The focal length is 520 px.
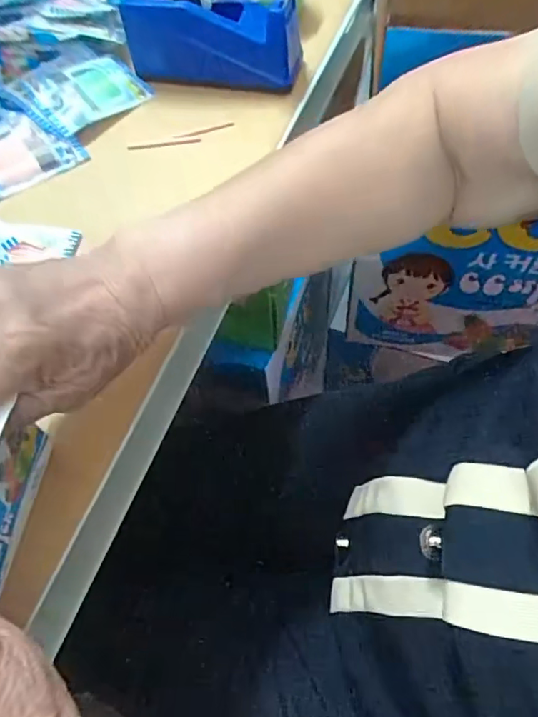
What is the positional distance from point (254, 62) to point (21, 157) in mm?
215

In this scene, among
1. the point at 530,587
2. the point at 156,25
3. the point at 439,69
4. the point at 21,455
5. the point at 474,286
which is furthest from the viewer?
the point at 474,286

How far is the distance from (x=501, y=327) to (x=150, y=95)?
52.1 cm

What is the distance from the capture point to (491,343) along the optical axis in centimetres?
73.6

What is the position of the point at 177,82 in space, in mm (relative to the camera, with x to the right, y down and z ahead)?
(-86, -259, 493)

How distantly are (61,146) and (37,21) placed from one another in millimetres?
140

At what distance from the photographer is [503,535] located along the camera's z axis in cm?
24.1

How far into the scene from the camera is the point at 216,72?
47.6cm

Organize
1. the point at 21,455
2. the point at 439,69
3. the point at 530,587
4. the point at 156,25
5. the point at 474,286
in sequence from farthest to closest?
1. the point at 474,286
2. the point at 156,25
3. the point at 439,69
4. the point at 21,455
5. the point at 530,587

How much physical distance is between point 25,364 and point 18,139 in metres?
0.294

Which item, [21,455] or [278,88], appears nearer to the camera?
[21,455]

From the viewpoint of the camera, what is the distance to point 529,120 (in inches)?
10.53

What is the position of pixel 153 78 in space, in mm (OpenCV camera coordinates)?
(-107, -262, 492)

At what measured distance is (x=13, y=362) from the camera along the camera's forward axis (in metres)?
0.225

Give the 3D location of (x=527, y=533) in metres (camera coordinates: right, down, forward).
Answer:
(0.117, 0.079, 0.235)

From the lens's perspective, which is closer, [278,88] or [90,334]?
[90,334]

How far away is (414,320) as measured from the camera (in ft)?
2.425

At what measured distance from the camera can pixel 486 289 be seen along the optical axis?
0.657m

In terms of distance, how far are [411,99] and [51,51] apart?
351mm

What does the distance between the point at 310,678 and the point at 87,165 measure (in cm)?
44.1

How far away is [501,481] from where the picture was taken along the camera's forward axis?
0.258m

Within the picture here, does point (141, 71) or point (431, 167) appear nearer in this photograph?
point (431, 167)

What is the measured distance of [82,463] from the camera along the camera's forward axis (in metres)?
0.507
